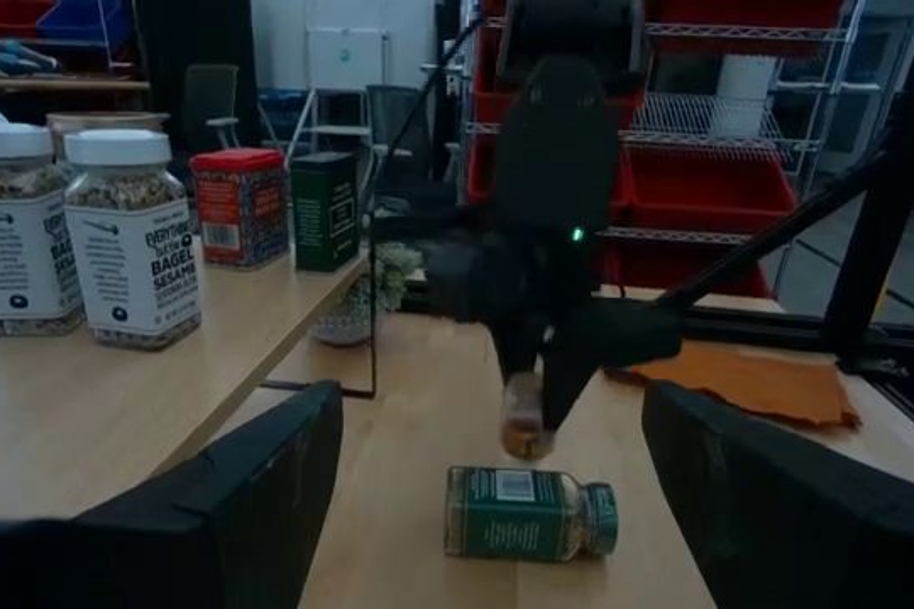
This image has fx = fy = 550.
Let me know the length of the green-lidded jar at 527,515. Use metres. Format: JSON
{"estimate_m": 0.104}

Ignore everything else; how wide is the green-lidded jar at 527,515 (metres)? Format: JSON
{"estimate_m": 0.053}

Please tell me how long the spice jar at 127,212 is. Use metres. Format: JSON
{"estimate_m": 0.108}

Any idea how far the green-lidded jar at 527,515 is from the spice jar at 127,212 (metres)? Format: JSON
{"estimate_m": 0.274}

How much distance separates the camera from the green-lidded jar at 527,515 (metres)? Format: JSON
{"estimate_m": 0.333}

